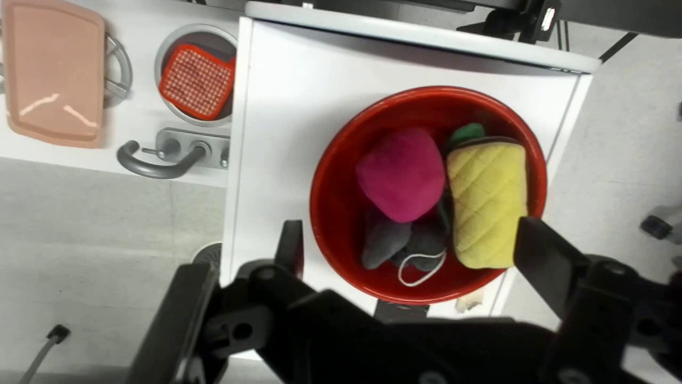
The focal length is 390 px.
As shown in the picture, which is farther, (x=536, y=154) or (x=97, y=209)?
(x=97, y=209)

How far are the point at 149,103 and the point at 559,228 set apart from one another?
4.058 feet

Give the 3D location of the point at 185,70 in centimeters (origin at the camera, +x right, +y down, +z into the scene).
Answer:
(-25.7, -20.3, 65.1)

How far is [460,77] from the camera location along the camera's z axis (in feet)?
0.946

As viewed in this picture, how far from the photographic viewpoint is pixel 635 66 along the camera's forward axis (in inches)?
43.04

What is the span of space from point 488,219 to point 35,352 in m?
1.724

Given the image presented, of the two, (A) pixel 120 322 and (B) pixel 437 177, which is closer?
(B) pixel 437 177

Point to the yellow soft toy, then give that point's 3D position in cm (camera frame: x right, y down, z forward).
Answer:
(487, 205), at (9.0, 0.8, 23.9)

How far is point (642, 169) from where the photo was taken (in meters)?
1.207

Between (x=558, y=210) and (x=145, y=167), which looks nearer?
(x=145, y=167)

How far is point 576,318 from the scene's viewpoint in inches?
3.47

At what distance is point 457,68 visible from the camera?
286mm

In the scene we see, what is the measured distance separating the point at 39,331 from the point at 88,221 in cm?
48.4

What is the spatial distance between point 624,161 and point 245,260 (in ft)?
4.226

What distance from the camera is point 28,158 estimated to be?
66.9cm

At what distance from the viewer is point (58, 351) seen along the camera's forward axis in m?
1.384

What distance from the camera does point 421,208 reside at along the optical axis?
25.8 cm

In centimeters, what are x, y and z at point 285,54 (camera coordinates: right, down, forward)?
(-3.9, -9.8, 27.9)
